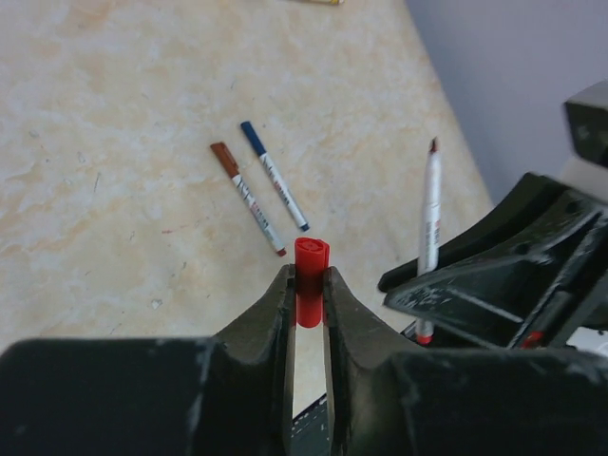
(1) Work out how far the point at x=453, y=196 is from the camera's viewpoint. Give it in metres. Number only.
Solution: 0.616
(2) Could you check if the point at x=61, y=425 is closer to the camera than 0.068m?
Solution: yes
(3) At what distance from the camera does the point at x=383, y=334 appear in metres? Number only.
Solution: 0.081
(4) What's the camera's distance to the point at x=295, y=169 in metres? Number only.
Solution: 0.451
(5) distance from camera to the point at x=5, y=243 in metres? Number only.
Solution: 0.283
